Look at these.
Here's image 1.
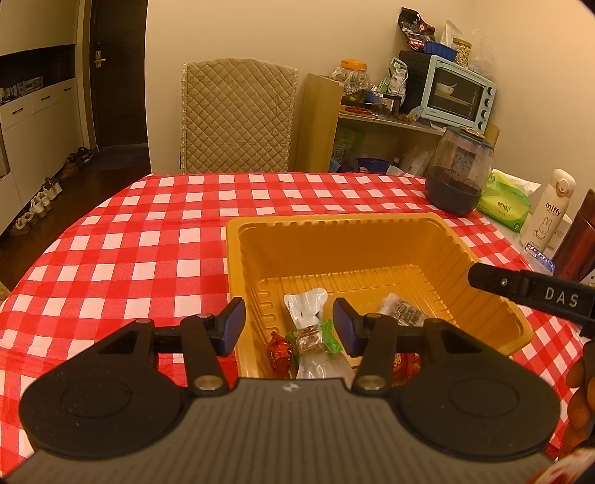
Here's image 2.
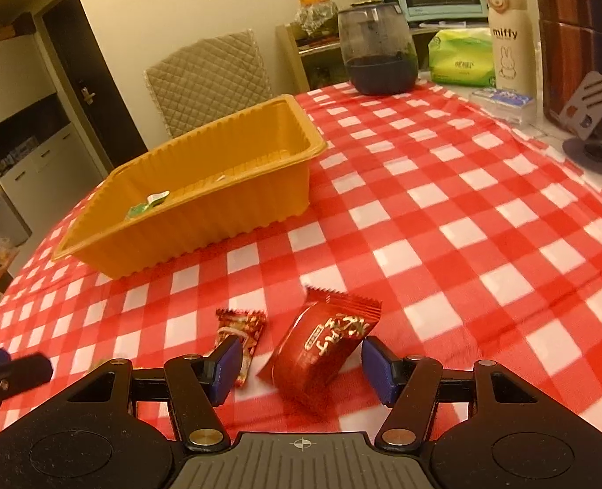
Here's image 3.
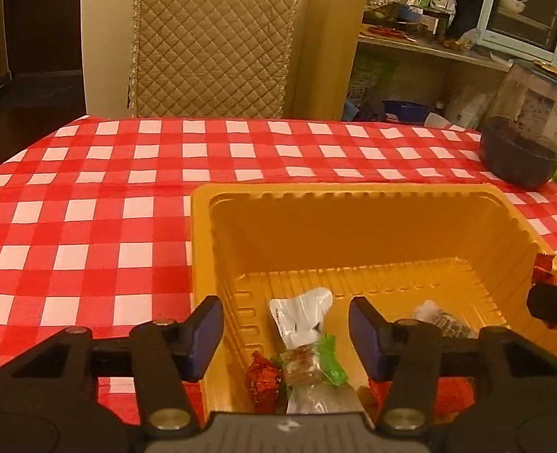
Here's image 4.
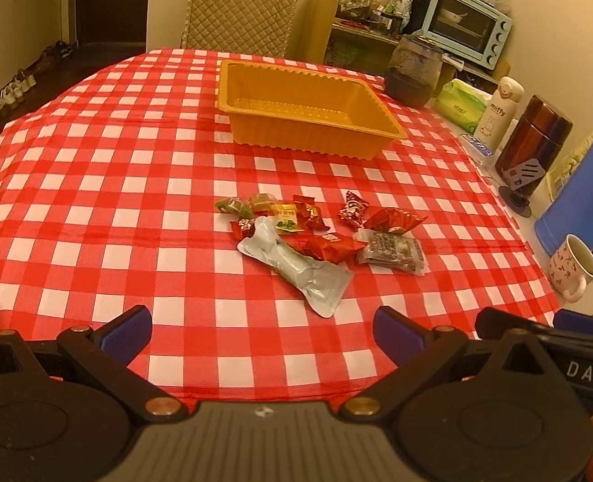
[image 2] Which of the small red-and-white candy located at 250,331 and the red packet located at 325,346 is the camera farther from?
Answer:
the small red-and-white candy
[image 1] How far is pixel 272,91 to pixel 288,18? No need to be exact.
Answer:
about 0.41 m
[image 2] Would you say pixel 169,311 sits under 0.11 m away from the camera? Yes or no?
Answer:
no
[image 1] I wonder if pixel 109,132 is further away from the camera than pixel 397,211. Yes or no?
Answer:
yes
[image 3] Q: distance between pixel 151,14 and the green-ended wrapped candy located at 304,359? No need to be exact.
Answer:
about 0.94 m
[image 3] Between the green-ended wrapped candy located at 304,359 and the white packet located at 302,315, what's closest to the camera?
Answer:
the green-ended wrapped candy
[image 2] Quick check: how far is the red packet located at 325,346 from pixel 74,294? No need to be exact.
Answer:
about 0.33 m
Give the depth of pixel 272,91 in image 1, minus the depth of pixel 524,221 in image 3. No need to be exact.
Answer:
0.64 m
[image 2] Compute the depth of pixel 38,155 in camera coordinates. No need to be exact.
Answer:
about 1.93 m
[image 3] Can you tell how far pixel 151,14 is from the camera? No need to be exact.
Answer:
about 0.86 m
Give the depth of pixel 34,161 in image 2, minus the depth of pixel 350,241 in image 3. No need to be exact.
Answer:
1.56 m
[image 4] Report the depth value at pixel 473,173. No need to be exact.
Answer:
about 0.59 m
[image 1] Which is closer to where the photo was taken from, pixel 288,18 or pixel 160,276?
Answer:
pixel 160,276
